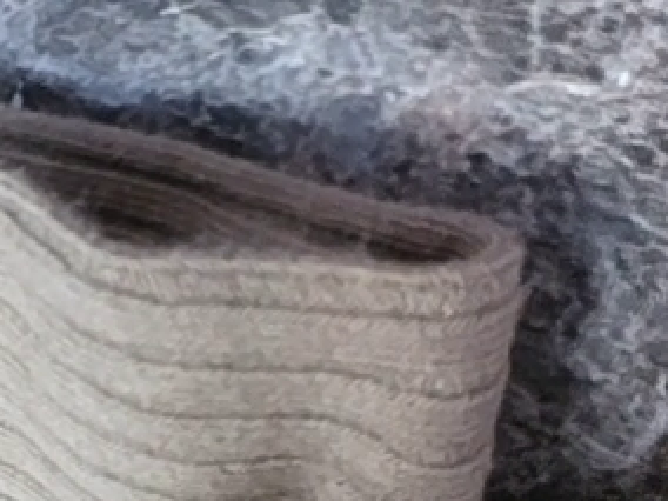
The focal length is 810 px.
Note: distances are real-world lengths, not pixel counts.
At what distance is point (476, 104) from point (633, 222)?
0.66 inches

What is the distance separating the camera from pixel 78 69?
8.5 centimetres

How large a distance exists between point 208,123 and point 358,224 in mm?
21

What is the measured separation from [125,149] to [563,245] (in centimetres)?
4.3

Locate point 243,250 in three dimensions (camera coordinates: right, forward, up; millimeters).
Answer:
(-8, 69, 0)

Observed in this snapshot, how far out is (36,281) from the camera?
3.02 inches

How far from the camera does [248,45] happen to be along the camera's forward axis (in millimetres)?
76

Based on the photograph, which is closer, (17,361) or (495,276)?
(495,276)

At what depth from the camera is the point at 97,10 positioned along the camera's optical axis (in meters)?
0.082

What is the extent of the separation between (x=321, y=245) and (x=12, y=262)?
0.032 m

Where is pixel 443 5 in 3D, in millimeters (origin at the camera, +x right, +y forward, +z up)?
(10, 68, 21)

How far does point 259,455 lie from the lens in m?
0.073

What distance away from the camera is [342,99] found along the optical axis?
7.4 cm

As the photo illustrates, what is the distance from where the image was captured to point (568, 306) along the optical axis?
69 mm

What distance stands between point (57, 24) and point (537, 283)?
0.190 ft

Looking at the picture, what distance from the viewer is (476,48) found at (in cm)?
6.8

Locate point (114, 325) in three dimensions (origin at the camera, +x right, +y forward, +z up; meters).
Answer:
(-0.021, 0.073, -0.007)

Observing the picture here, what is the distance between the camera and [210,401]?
7.3 cm
